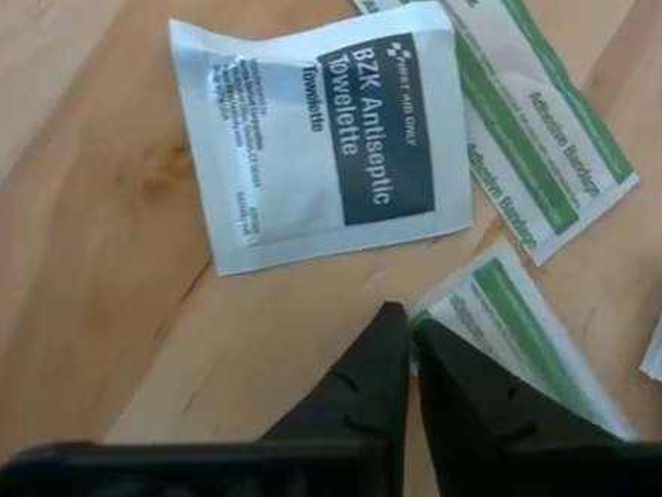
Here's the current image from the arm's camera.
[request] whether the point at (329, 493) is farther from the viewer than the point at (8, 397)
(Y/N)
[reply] N.
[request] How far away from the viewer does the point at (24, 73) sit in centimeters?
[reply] 7.4
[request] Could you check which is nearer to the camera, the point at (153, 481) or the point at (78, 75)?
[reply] point at (153, 481)
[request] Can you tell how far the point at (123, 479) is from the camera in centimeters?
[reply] 3.7
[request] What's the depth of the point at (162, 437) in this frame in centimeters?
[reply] 8.1
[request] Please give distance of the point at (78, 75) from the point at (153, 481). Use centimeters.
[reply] 6.2
